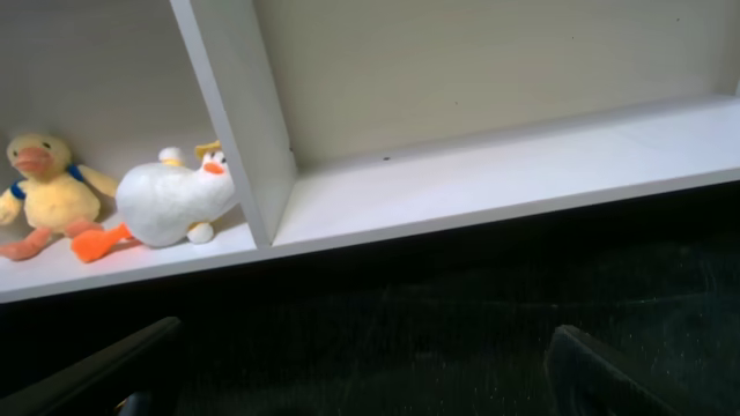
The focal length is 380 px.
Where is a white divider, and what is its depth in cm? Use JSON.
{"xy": [237, 116], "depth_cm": 29.3}
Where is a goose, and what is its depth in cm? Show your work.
Location: (174, 202)
Edges: (144, 165), (157, 247)
Apparent size = sqrt((157 - 144)^2 + (247 - 165)^2) = 83 px
Real size ≈ 7.4 cm
Distance = focal length * real size / apparent size = 380 * 7.4 / 83 = 33.9 cm
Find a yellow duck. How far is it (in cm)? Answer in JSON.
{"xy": [47, 184], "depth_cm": 38.7}
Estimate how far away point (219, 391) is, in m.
0.309
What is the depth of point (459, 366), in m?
0.287
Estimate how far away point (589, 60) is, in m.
0.439
